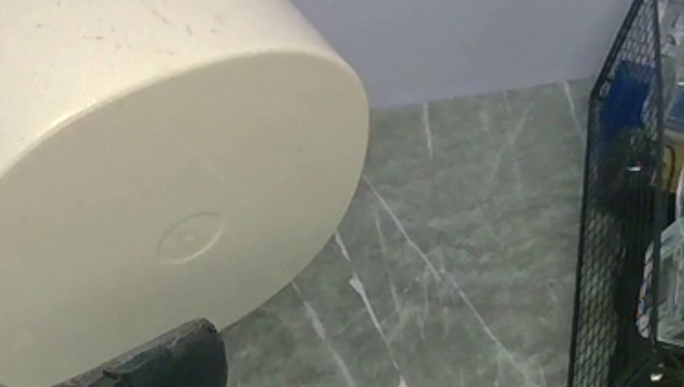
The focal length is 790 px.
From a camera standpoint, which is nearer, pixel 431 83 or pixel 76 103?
pixel 76 103

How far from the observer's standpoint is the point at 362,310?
0.56 m

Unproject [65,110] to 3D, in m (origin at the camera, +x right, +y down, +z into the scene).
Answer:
(-0.102, -0.030, 0.324)

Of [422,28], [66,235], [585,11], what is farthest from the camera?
[585,11]

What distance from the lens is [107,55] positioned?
33.7 cm

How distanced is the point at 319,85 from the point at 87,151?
0.372 ft

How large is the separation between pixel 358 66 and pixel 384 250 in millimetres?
156

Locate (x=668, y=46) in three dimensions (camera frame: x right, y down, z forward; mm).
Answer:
(242, -110, 564)

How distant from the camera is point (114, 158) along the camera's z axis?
350mm

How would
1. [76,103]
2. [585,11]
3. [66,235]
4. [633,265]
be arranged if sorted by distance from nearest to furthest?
[76,103]
[66,235]
[633,265]
[585,11]

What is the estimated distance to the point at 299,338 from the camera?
54.3cm

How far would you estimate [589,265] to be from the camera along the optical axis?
60.7 cm

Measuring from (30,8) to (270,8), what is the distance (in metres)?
0.10

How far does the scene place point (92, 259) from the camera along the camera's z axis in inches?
15.34

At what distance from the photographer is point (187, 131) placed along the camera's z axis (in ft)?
1.20

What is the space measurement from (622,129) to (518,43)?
0.429 feet

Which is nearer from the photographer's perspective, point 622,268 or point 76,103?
point 76,103

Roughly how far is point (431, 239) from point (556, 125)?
0.19 metres

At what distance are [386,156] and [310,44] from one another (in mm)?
287

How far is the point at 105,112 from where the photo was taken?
0.33 meters

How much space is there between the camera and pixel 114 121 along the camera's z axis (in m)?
0.34

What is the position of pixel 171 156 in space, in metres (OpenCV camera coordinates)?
(-0.073, -0.015, 0.369)
